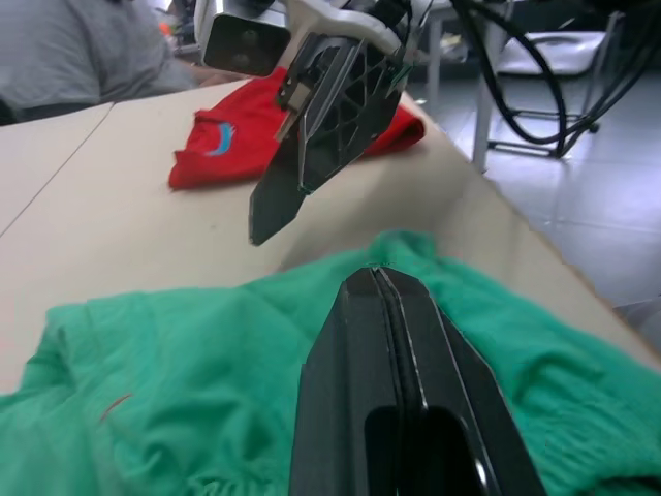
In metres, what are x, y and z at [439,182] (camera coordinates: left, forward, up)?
(-0.083, 0.309, 0.050)

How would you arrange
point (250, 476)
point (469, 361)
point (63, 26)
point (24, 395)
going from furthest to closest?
point (63, 26)
point (24, 395)
point (250, 476)
point (469, 361)

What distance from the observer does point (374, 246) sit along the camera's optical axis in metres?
0.195

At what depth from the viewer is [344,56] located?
18.3 centimetres

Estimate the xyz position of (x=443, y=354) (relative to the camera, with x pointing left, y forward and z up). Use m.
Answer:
(-0.018, 0.064, -0.017)

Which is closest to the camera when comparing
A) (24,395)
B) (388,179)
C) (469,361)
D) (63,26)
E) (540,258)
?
(469,361)

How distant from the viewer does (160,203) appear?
351 mm

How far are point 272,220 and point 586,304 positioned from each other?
0.164 metres

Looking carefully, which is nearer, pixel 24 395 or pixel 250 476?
pixel 250 476

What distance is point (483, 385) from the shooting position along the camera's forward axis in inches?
2.41

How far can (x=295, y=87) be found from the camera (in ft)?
0.680

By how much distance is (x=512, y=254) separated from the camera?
0.756 ft

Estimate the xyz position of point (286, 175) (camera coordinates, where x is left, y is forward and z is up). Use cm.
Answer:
(2.3, 21.4, 3.8)

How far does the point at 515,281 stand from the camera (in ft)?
0.700

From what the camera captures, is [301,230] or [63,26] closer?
[301,230]

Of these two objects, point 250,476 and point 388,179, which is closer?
point 250,476

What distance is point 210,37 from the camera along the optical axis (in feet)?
0.637

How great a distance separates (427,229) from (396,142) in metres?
0.124

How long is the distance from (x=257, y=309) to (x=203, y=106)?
1.798 feet

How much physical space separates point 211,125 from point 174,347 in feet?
1.104

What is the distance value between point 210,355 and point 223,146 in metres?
0.290

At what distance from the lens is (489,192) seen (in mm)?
288

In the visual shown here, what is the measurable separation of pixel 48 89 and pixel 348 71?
36.20 inches
